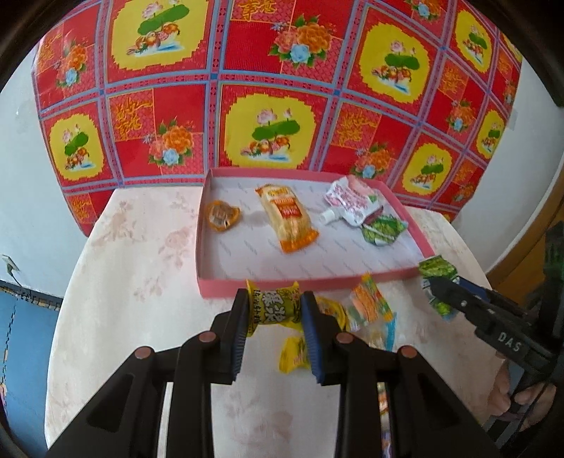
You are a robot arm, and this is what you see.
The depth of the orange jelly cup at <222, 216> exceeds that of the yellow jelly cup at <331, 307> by 2.0 inches.
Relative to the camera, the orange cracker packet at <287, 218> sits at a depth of 9.2 inches.
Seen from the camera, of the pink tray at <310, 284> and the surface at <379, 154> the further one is the surface at <379, 154>.
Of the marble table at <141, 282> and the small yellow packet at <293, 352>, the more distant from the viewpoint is the marble table.
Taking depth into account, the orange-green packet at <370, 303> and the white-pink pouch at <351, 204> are 5.8 inches apart.
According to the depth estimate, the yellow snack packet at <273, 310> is 4.1 inches from the camera.
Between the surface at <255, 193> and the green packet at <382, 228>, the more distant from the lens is the surface at <255, 193>.
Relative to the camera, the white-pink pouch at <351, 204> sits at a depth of 10.5 inches.
